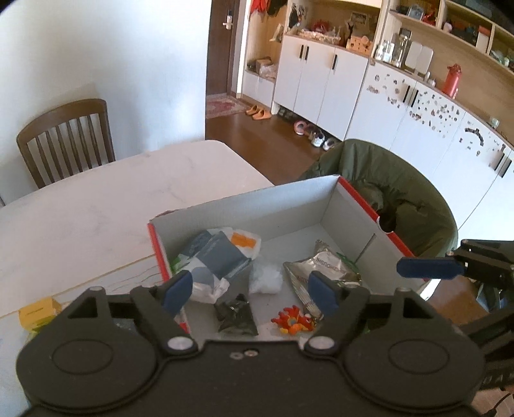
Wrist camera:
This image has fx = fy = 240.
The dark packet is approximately 42 mm in width.
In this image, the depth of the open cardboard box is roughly 314 mm.
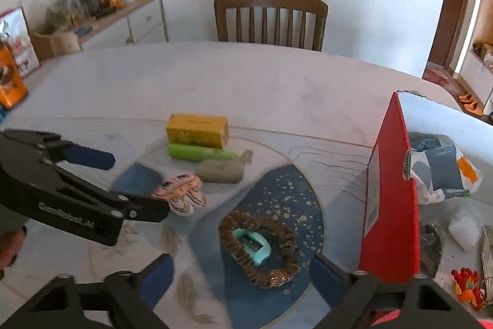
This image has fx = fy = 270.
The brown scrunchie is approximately 75 mm in width.
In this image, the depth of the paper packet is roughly 215 mm.
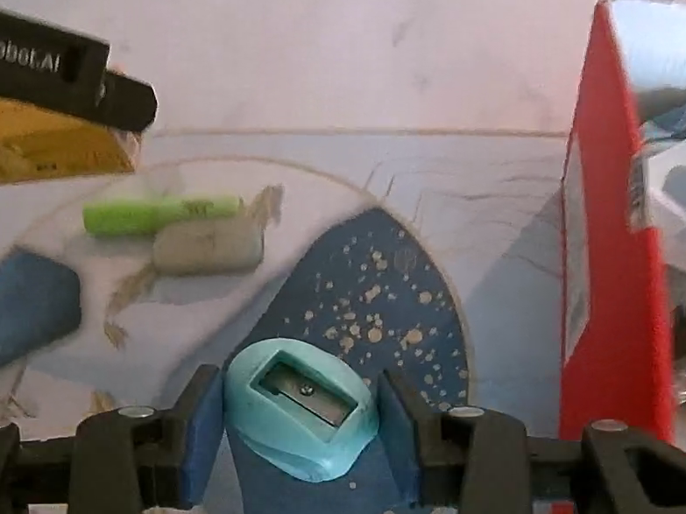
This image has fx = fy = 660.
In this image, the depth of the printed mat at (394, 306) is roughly 277 mm.
